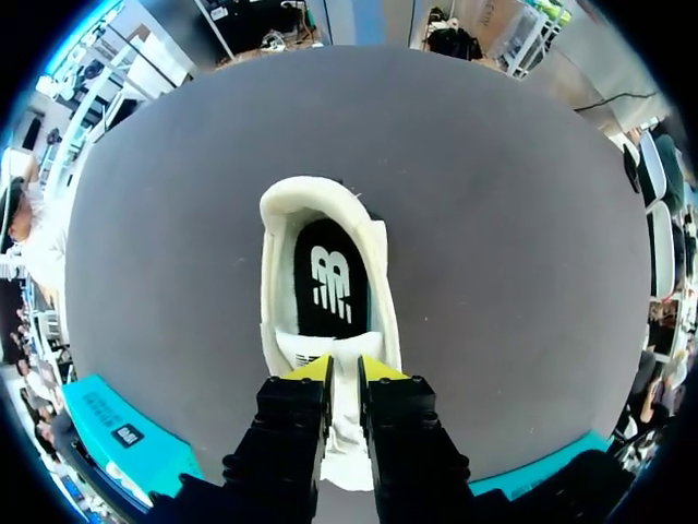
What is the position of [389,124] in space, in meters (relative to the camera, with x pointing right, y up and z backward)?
(0.048, 0.159, -0.220)

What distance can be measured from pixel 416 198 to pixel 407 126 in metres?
0.091

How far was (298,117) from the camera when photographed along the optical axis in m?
0.229

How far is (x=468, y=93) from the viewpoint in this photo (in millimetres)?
214

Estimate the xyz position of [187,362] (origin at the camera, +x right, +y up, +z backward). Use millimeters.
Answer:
(-206, -123, -226)

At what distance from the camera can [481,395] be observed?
197 millimetres

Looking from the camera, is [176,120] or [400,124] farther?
[176,120]

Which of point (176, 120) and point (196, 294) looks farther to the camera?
point (176, 120)

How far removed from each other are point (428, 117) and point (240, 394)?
391 millimetres

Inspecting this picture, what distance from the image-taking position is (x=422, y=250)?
0.691 feet

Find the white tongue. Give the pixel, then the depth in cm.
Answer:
(347, 431), 12.8 cm

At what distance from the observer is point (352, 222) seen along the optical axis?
0.391 ft

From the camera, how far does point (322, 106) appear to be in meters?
0.227

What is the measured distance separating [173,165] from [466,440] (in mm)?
540

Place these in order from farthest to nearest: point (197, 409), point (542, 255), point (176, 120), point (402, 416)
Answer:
1. point (176, 120)
2. point (197, 409)
3. point (542, 255)
4. point (402, 416)

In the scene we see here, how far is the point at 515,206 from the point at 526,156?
0.278ft

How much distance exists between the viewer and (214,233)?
230 millimetres

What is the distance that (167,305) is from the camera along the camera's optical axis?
0.761 ft
